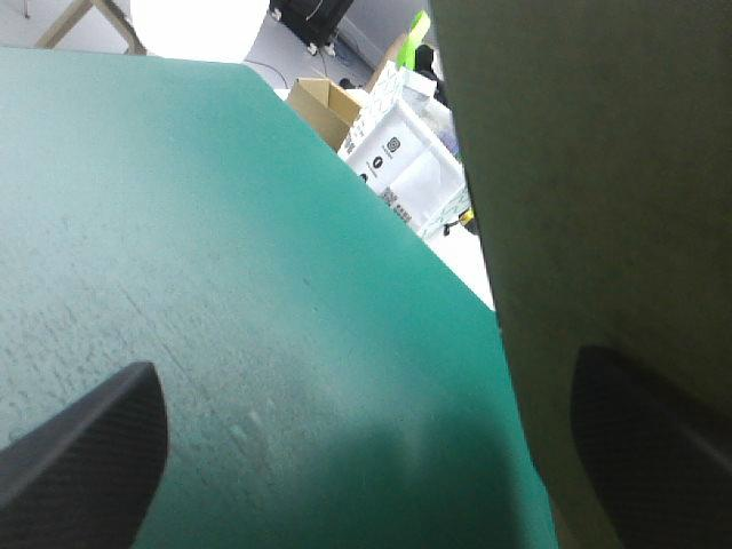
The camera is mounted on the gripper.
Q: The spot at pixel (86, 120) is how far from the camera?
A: about 0.550 m
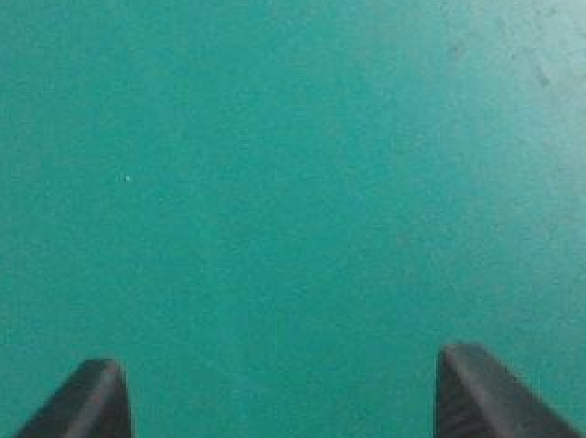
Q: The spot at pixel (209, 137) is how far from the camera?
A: about 0.379 m
